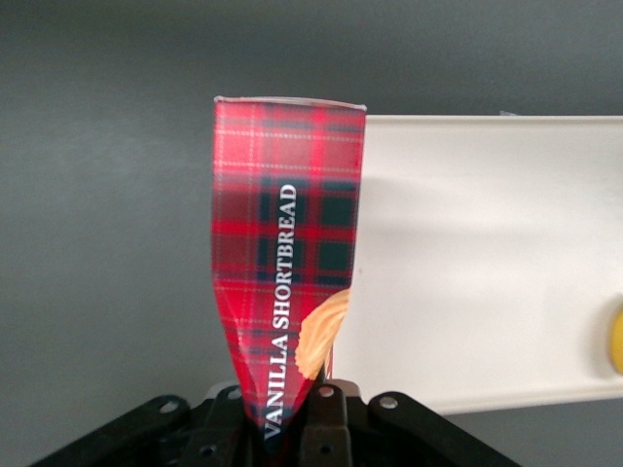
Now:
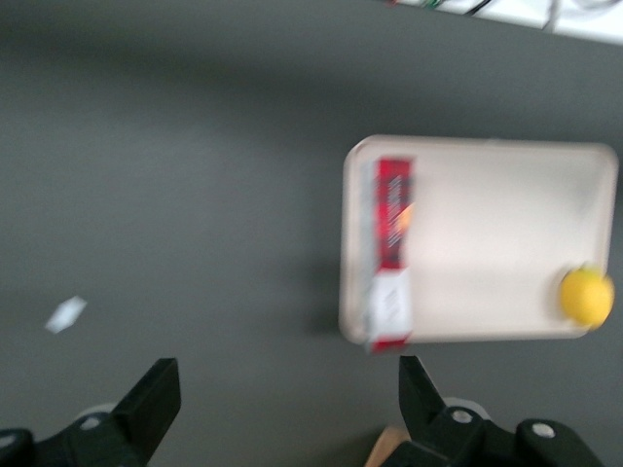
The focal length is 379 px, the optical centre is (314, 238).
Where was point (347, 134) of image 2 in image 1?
hidden
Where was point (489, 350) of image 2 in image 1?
[507, 421]
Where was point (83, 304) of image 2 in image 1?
out of view
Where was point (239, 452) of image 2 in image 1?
out of view
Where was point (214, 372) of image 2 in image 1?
out of view
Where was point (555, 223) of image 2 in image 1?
[604, 234]
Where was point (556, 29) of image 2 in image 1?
out of view
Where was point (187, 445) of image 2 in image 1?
out of view
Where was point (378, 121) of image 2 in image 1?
[326, 88]
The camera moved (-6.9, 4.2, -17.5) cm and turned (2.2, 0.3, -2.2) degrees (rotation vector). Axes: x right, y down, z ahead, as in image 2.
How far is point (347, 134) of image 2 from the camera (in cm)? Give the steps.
In image 1: hidden, so can't triangulate
Depth ≈ 48.4 cm
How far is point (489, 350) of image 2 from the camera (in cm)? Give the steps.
In image 1: (507, 421)
Lens distortion: small
Without the rotation = (507, 421) rotated by (-2.2, -0.3, 2.2) degrees = (501, 446)
Parallax in y = 446 − 350 = 96 px
Pixels from centre = 446 − 238 = 208 px
Depth = (focal length × move down − pixels from centre × move ahead) ÷ parallax = (379 × 4.2 − 208 × (-17.5)) ÷ 96 = (1591.8 − (-3640)) ÷ 96 = 5231.8 ÷ 96 = 54.5 cm
